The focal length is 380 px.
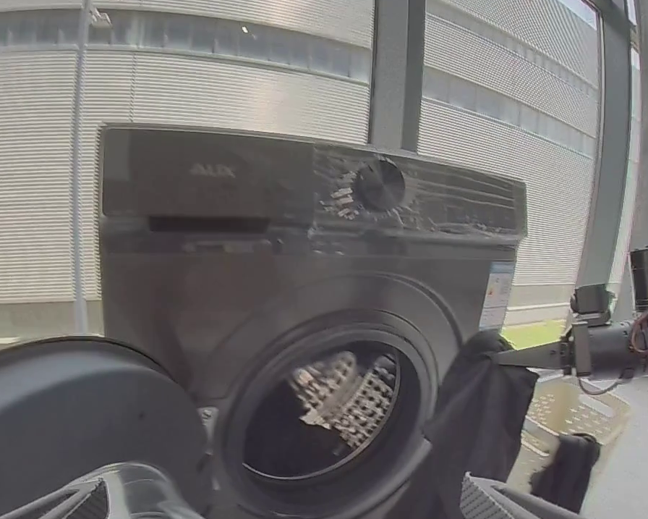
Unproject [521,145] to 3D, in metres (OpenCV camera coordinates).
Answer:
(0.833, -0.483, 1.485)

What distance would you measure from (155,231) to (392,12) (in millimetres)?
1085

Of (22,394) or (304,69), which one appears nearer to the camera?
(22,394)

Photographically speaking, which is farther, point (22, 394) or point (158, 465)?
point (158, 465)

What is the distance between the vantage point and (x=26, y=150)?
76.6 cm

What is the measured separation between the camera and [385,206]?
431 millimetres

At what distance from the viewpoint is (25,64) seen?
725 mm

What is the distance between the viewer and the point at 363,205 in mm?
423

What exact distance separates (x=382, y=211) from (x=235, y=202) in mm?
169

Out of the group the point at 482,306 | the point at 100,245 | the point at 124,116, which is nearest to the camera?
the point at 100,245

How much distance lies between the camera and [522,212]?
0.557 metres

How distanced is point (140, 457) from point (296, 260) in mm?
249

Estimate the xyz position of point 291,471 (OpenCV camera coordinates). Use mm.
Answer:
(-51, 376, 605)

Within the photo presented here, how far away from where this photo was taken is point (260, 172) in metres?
0.371

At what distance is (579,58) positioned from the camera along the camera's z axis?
1642 millimetres

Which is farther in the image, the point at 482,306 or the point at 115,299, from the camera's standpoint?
the point at 482,306

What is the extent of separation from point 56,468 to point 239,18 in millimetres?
1118

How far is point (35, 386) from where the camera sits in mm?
145

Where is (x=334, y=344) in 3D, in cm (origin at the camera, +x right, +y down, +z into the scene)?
(1.4, 10.3, 45.3)

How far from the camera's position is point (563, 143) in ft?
5.397

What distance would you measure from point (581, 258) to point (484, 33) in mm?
1325

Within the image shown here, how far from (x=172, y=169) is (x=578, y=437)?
903mm

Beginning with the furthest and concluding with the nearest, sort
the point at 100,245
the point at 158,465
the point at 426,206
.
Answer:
the point at 426,206, the point at 100,245, the point at 158,465
